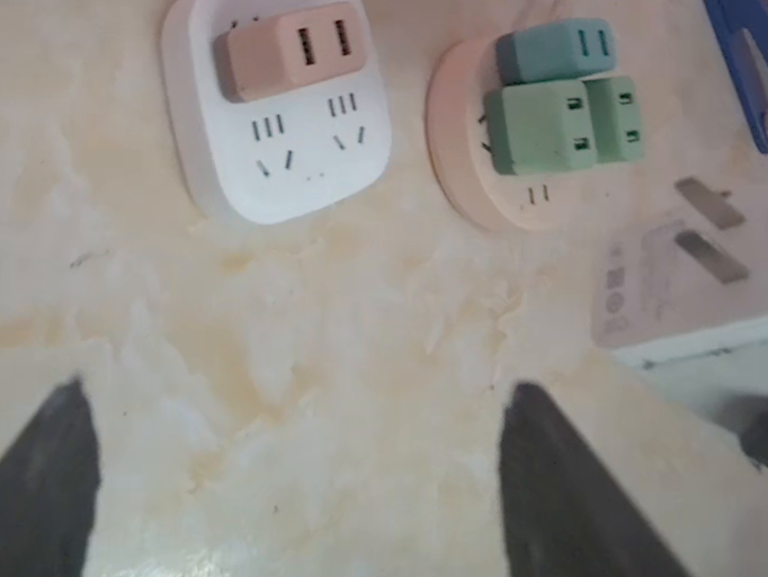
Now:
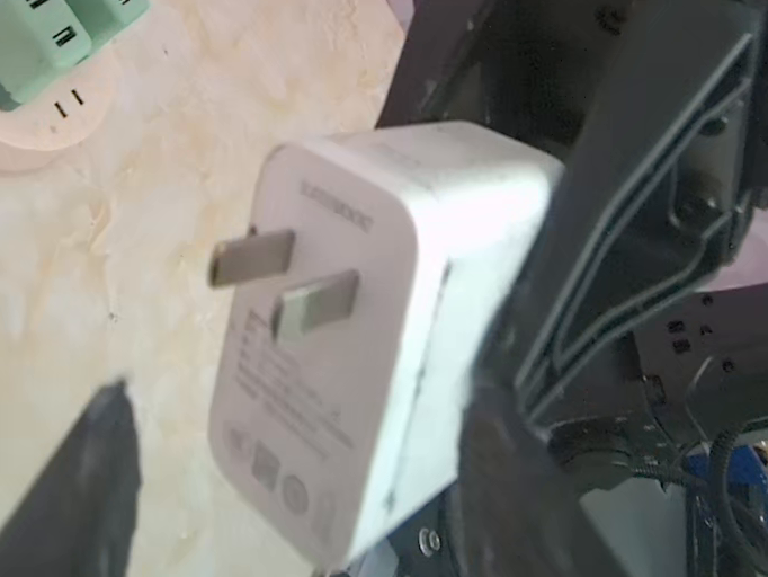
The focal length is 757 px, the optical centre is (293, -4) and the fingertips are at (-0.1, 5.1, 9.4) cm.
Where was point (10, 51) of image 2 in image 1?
[533, 131]
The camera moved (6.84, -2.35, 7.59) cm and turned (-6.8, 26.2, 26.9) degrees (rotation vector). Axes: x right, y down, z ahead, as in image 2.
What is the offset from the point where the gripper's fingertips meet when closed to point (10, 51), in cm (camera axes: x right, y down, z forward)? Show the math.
In image 1: (533, 131)
Lens distortion: small
Without the rotation = (533, 131) rotated by (6.8, -26.2, -26.9) degrees = (202, 0)
Shift in x = 202 − 10 = 192 px
Pixels from centre = 202 − 293 = -91 px
Depth = (focal length × move right − pixels from centre × move ahead) ÷ shift = (757 × 6.84 − (-91) × 7.59) ÷ 192 = (5177.88 − (-690.69)) ÷ 192 = 5868.57 ÷ 192 = 30.6 cm
Right of the camera = (x − centre x) × depth ÷ focal length = (10 − 293) × 30.6 ÷ 757 = -11.4 cm
Down from the camera = (y − centre y) × depth ÷ focal length = (51 − (-4)) × 30.6 ÷ 757 = 2.2 cm
Offset = (right, down, depth) − fingertips = (-11.4, 2.2, 30.6) − (-0.1, 5.1, 9.4) = (-11.3, -2.9, 21.2) cm
Would the fingertips close on that exact spot? no
